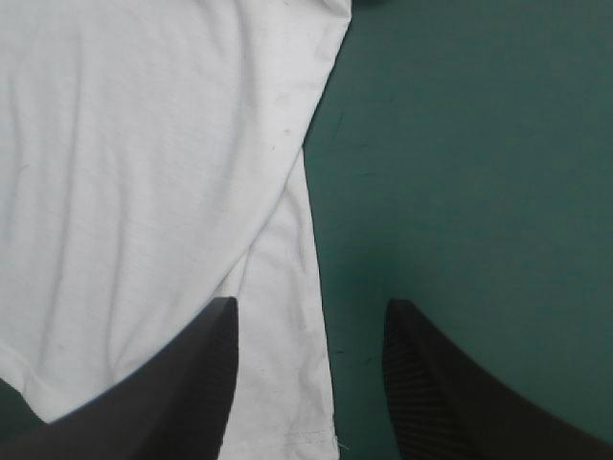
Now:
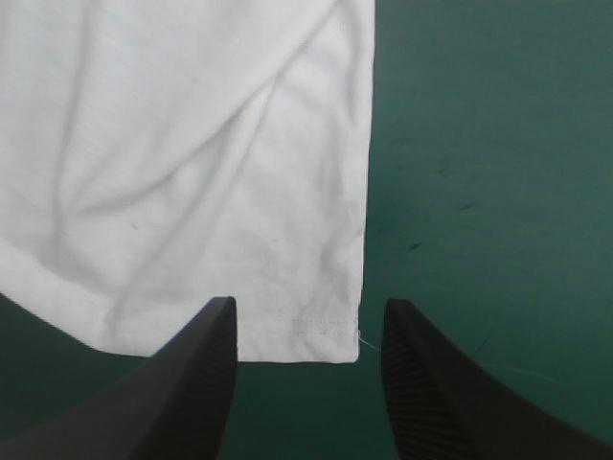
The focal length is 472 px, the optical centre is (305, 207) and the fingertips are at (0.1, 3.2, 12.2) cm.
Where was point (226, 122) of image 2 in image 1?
[218, 285]
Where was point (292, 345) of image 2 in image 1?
[287, 455]
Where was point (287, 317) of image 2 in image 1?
[281, 432]
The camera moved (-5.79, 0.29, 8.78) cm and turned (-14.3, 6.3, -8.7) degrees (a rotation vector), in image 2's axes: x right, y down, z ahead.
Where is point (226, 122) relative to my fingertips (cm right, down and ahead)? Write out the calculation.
Match in image 1: (218, 285)
Lens distortion: small
Corrected for the turn = (218, 285) rotated by (14.3, -6.3, 8.7) degrees = (162, 149)
Disparity in x = 162 − 226 = -64 px
Pixels from centre = 162 − 305 = -143 px
Depth = (focal length × move right − pixels from centre × move ahead) ÷ disparity = (472 × (-5.79) − (-143) × 8.78) ÷ (-64) = (-2732.88 − (-1255.54)) ÷ (-64) = -1477.34 ÷ (-64) = 23.1 cm
Right of the camera = (x − centre x) × depth ÷ focal length = (226 − 305) × 23.1 ÷ 472 = -3.9 cm
Down from the camera = (y − centre y) × depth ÷ focal length = (122 − 207) × 23.1 ÷ 472 = -4.2 cm
From the fingertips = (right, down, depth) − fingertips = (-3.9, -4.2, 23.1) − (0.1, 3.2, 12.2) = (-4.0, -7.4, 10.9) cm
Would closing now pinch that exact spot? no
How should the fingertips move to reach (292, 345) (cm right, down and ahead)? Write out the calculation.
Match in image 1: (287, 455)
Lens distortion: small
Corrected for the turn = (287, 455) rotated by (14.3, -6.3, 8.7) degrees = (212, 313)
Disparity in x = 212 − 292 = -80 px
Pixels from centre = 212 − 305 = -93 px
Depth = (focal length × move right − pixels from centre × move ahead) ÷ disparity = (472 × (-5.79) − (-93) × 8.78) ÷ (-80) = (-2732.88 − (-816.54)) ÷ (-80) = -1916.34 ÷ (-80) = 24.0 cm
Right of the camera = (x − centre x) × depth ÷ focal length = (292 − 305) × 24.0 ÷ 472 = -0.7 cm
Down from the camera = (y − centre y) × depth ÷ focal length = (345 − 207) × 24.0 ÷ 472 = 7.0 cm
From the fingertips = (right, down, depth) − fingertips = (-0.7, 7.0, 24.0) − (0.1, 3.2, 12.2) = (-0.8, 3.8, 11.8) cm
Would closing now pinch that exact spot? no
